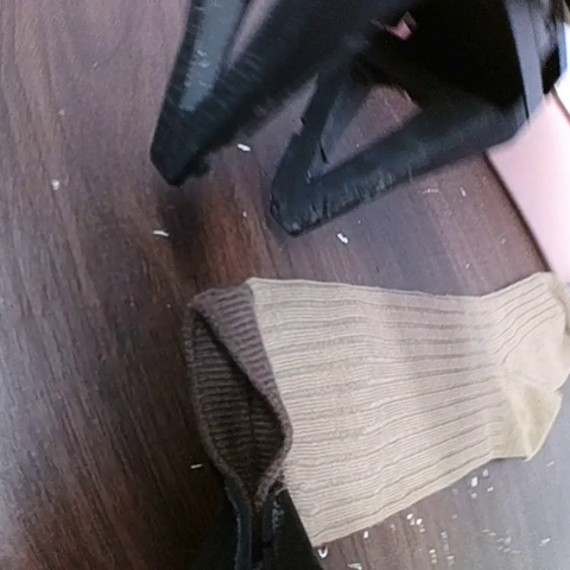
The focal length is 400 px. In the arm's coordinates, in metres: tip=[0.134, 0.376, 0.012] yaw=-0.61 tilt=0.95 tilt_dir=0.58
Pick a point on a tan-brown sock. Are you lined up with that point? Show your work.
Tan-brown sock: at (409, 388)
Where the gripper would land if it went straight down: (246, 496)
Gap right in the image ≈ 0.067 m
Gap up in the image ≈ 0.033 m
Image right, in the arm's axes = (cos(yaw), sin(yaw)) = (cos(-0.61), sin(-0.61)) = (0.820, -0.573)
Image up, in the arm's axes = (-sin(yaw), cos(yaw)) = (0.573, 0.820)
Move = gap right * image right + gap up * image up = 0.067 * (0.820, -0.573) + 0.033 * (0.573, 0.820) = (0.074, -0.011) m
Goal = tip + move = (0.134, 0.376) + (0.074, -0.011) = (0.208, 0.365) m
Length of the move = sqrt(0.074^2 + (-0.011)^2) = 0.075 m
Lined up (within 0.02 m)? 0.075 >= 0.02, so no
